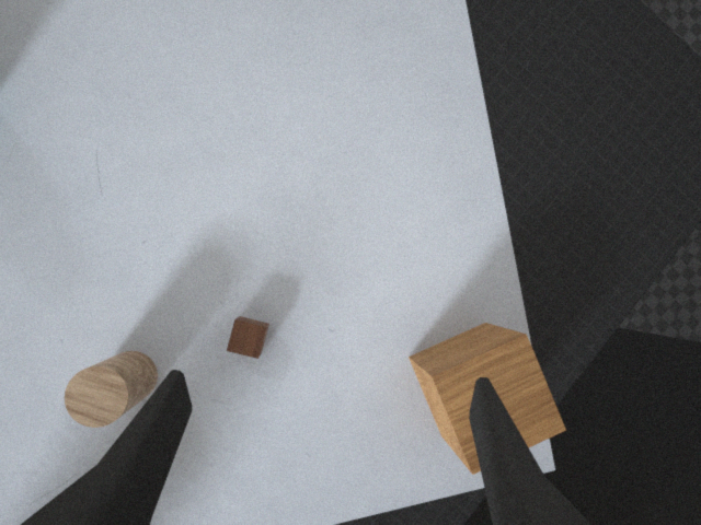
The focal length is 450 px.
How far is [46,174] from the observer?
0.817ft

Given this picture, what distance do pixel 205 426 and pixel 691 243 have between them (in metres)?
1.357

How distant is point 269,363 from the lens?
0.847 ft

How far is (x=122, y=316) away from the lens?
0.824 ft

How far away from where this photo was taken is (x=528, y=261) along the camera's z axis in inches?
10.79

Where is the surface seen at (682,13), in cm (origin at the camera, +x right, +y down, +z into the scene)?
(88.0, -66.0, 119.8)

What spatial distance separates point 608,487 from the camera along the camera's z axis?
1.912 ft

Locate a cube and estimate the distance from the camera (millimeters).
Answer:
(507, 372), 218 millimeters

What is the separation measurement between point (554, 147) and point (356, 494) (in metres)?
0.239

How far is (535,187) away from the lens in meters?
0.275

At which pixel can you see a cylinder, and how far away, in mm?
(110, 388), 210 mm

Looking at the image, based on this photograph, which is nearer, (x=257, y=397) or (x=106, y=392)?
(x=106, y=392)

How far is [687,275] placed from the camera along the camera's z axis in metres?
1.183

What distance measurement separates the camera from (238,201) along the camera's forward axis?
258mm

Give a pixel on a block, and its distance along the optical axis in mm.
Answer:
(248, 337), 240 mm

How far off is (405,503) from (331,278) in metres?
0.138

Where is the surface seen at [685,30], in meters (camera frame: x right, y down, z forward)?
(0.886, -0.616, 1.198)

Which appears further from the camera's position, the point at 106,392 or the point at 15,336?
the point at 15,336

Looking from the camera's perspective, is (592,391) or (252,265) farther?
(592,391)

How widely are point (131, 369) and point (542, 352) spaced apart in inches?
9.06
